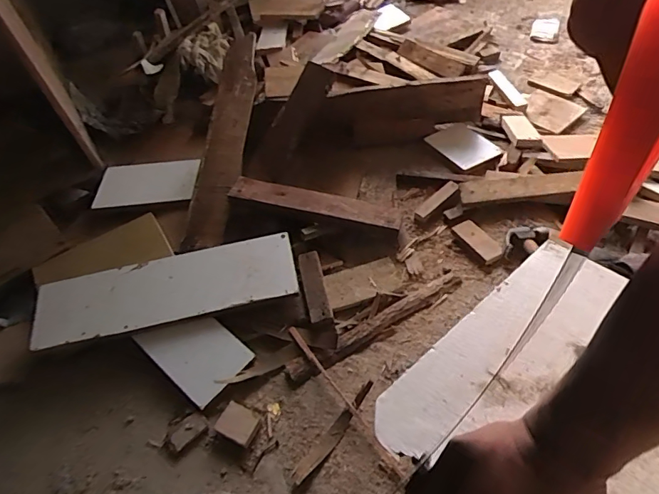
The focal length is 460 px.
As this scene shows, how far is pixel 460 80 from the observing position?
0.940 m

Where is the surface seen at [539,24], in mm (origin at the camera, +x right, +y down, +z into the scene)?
(611, -647, 1315)

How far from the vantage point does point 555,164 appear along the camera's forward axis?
2.870ft

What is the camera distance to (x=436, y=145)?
0.965m

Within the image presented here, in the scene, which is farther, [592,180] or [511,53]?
[511,53]

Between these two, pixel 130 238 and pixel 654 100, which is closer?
pixel 654 100

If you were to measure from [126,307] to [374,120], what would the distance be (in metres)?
0.592

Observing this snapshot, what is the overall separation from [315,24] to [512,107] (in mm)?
669

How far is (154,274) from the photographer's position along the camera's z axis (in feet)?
2.527

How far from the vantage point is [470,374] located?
38.1 cm

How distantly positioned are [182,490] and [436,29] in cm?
127.5

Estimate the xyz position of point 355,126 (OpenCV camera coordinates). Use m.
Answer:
(0.056, -0.252, 0.963)

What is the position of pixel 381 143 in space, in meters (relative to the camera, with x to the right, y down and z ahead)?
(0.111, -0.219, 0.975)

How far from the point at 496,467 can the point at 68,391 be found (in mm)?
637

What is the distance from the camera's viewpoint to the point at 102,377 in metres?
0.703

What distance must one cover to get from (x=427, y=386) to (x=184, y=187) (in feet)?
2.284

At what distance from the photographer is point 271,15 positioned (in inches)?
55.94

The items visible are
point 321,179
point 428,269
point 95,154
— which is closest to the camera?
point 428,269

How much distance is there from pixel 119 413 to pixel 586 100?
45.06 inches

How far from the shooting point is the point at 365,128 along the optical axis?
96.7 cm

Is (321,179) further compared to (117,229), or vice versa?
(321,179)

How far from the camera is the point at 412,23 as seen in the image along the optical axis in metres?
1.329

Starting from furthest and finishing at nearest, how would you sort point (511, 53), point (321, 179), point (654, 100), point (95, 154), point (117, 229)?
1. point (511, 53)
2. point (95, 154)
3. point (321, 179)
4. point (117, 229)
5. point (654, 100)
